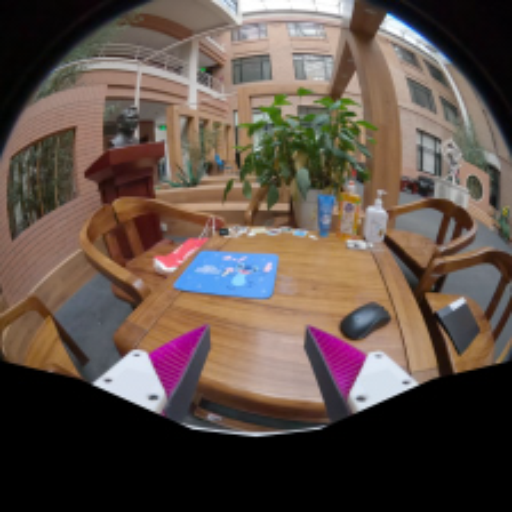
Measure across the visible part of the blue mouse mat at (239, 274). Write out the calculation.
Physical span ≈ 25.9 cm
Edge pixels: (184, 271), (276, 277)
Apparent span = √((276 - 184)² + (277 - 271)²) = 92 px
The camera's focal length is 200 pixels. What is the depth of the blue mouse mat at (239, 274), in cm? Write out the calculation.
Distance = focal length × physical span / apparent span = 200 × 25.9 / 92 = 56.3 cm
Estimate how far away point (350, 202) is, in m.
0.641
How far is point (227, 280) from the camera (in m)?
0.513
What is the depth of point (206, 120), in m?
5.487
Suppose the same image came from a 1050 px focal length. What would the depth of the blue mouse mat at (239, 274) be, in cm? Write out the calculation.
Distance = focal length × physical span / apparent span = 1050 × 25.9 / 92 = 295.6 cm
